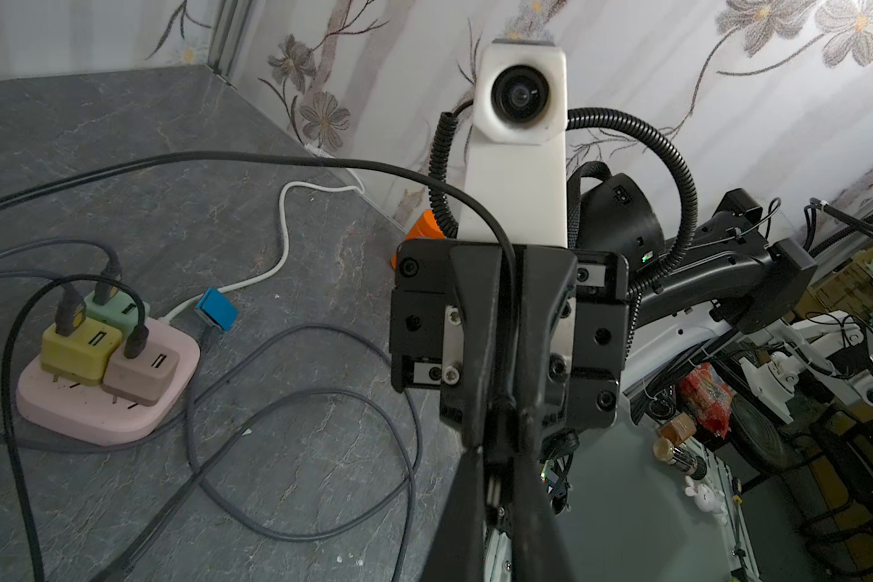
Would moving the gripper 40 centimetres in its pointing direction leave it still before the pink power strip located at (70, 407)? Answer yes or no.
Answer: no
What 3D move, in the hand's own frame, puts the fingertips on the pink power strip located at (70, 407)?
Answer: left: 326 millimetres; down: 163 millimetres; forward: 167 millimetres
